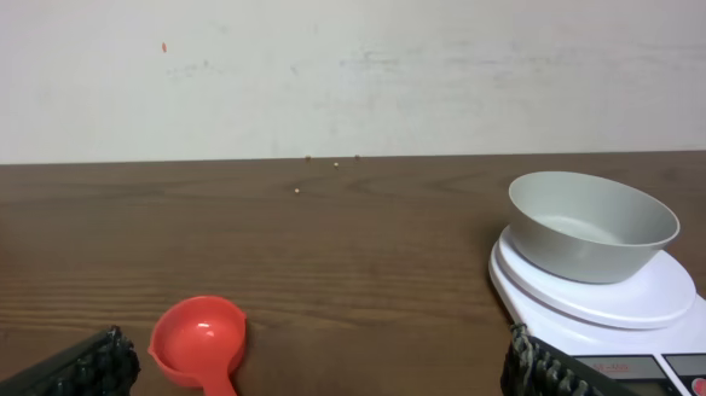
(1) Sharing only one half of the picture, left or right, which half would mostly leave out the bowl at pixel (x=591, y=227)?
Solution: left
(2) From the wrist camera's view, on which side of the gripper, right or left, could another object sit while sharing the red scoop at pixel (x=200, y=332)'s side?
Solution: left
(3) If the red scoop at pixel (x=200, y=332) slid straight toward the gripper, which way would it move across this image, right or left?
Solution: right
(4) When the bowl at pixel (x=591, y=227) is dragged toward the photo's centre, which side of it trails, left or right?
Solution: right
